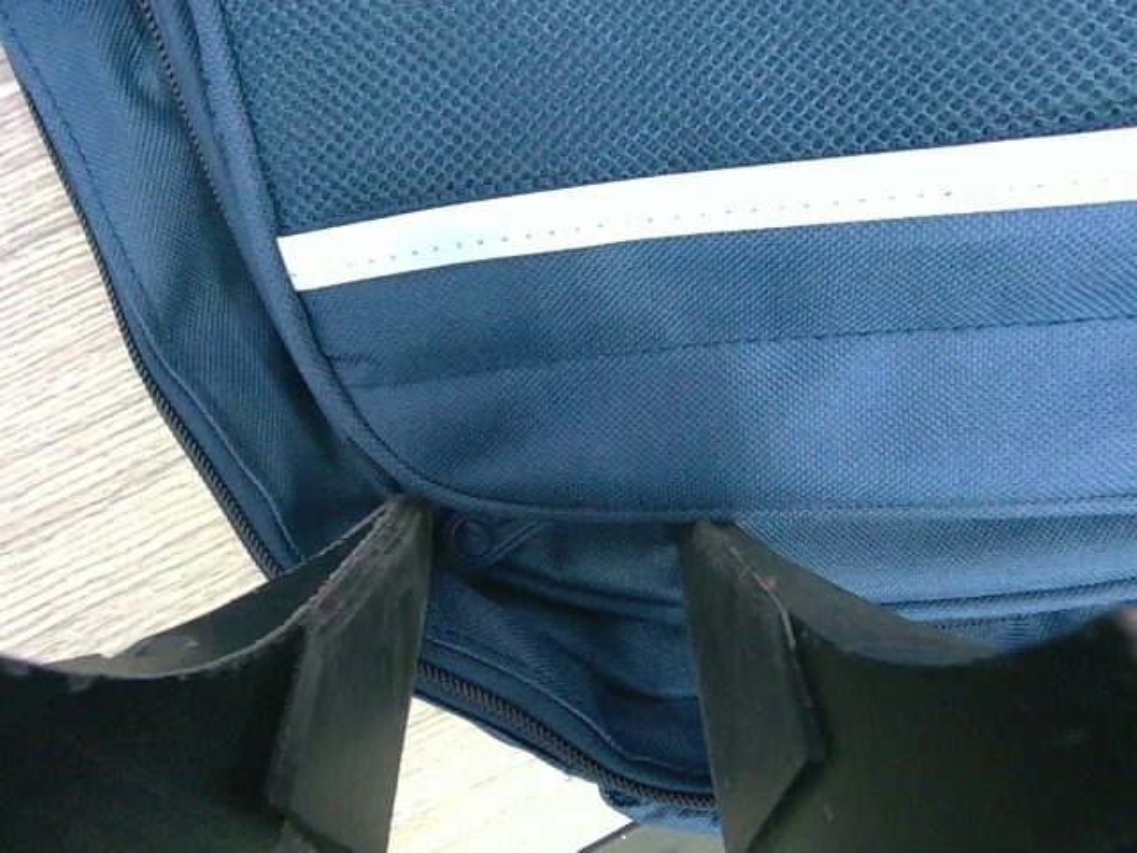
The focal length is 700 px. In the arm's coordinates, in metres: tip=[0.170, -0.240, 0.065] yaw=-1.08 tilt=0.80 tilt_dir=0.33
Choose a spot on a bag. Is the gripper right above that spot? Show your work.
Bag: pixel (587, 276)
Spot straight below the gripper: (554, 515)
Gap right in the picture: about -0.001 m
Gap up in the picture: about 0.046 m
Picture right, in the arm's axes = (cos(yaw), sin(yaw)) = (cos(-1.08), sin(-1.08)) = (0.471, -0.882)
Picture up, in the arm's axes = (-sin(yaw), cos(yaw)) = (0.882, 0.471)
Move = gap right * picture right + gap up * picture up = -0.001 * (0.471, -0.882) + 0.046 * (0.882, 0.471) = (0.040, 0.023) m
Goal = tip + move = (0.170, -0.240) + (0.040, 0.023) = (0.210, -0.217) m
Distance to move = sqrt(0.040^2 + 0.023^2) = 0.046 m
Lined up (within 0.02 m)? 0.046 >= 0.02, so no
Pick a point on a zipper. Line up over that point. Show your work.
Zipper: pixel (507, 715)
Spot straight below the gripper: (554, 515)
Gap right in the picture: about -0.012 m
Gap up in the picture: about -0.035 m
Picture right, in the arm's axes = (cos(yaw), sin(yaw)) = (cos(-1.08), sin(-1.08)) = (0.471, -0.882)
Picture up, in the arm's axes = (-sin(yaw), cos(yaw)) = (0.882, 0.471)
Move = gap right * picture right + gap up * picture up = -0.012 * (0.471, -0.882) + (-0.035) * (0.882, 0.471) = (-0.037, -0.006) m
Goal = tip + move = (0.170, -0.240) + (-0.037, -0.006) = (0.133, -0.246) m
Distance to move = sqrt((-0.037)^2 + (-0.006)^2) = 0.037 m
Lined up already (within 0.02 m)? 0.037 >= 0.02, so no
